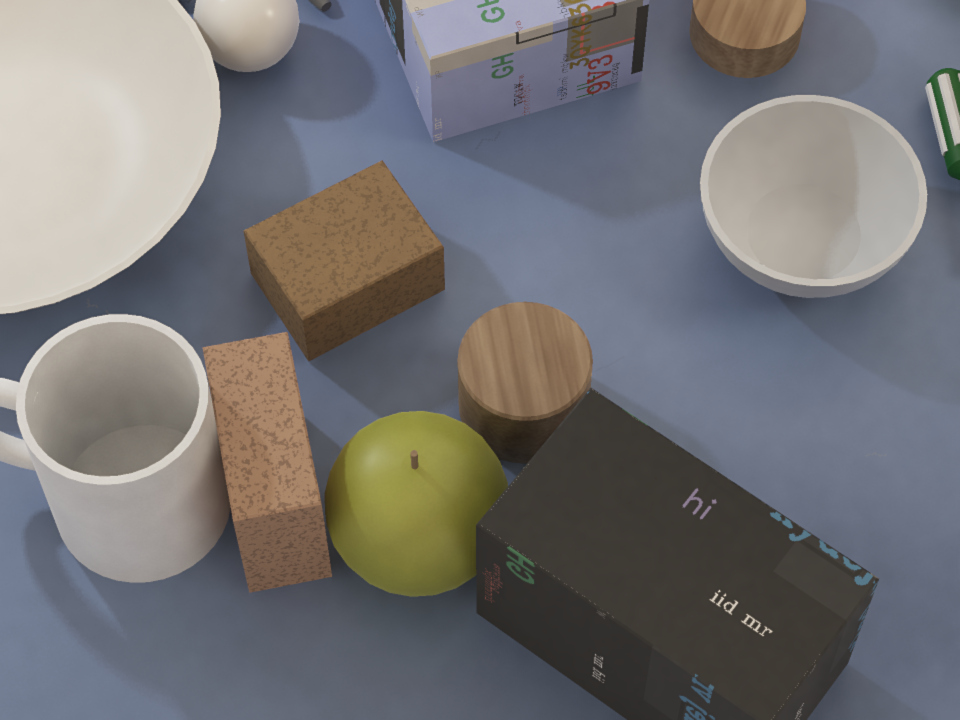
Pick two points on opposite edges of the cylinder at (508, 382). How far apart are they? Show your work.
Physical span ≈ 5.5 cm
Endpoints: (471, 427), (566, 314)
Span in the image = √((566 − 471)² + (427 − 314)²) = 148 px
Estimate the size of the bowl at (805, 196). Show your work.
Physical span ≈ 8.6 cm
Endpoints: (701, 196), (926, 196)
Span in the image = 926 − 701 = 225 px
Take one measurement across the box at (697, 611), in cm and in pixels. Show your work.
Physical span ≈ 13.5 cm
Endpoints: (508, 486), (823, 695)
Span in the image = √((823 − 508)² + (695 − 486)²) = 378 px
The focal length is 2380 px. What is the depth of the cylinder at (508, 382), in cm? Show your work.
Distance = focal length × physical span / span in the image = 2380 × 5.5 / 148 = 88.4 cm
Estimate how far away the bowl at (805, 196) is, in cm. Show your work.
Distance = focal length × physical span / span in the image = 2380 × 8.6 / 225 = 91.0 cm
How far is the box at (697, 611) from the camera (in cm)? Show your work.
Distance = focal length × physical span / span in the image = 2380 × 13.5 / 378 = 85.0 cm
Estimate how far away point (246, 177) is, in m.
0.955
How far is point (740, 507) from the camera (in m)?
0.798
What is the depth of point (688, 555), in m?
0.790
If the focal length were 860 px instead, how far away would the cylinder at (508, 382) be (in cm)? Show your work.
Distance = focal length × physical span / span in the image = 860 × 5.5 / 148 = 32.0 cm
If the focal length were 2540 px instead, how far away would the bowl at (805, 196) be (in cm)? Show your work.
Distance = focal length × physical span / span in the image = 2540 × 8.6 / 225 = 97.1 cm
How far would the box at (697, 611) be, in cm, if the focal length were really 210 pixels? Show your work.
Distance = focal length × physical span / span in the image = 210 × 13.5 / 378 = 7.5 cm
